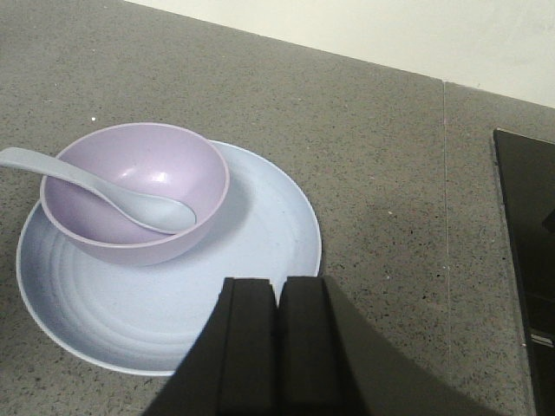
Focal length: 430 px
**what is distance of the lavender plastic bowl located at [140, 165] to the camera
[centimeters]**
37.3cm from the camera.

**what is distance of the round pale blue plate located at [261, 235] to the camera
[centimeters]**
36.0cm from the camera.

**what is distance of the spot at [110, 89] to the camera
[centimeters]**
49.3cm from the camera.

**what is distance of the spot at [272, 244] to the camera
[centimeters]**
35.5cm from the camera.

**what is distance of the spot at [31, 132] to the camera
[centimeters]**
42.6cm from the camera.

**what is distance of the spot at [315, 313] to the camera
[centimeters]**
9.8cm from the camera.

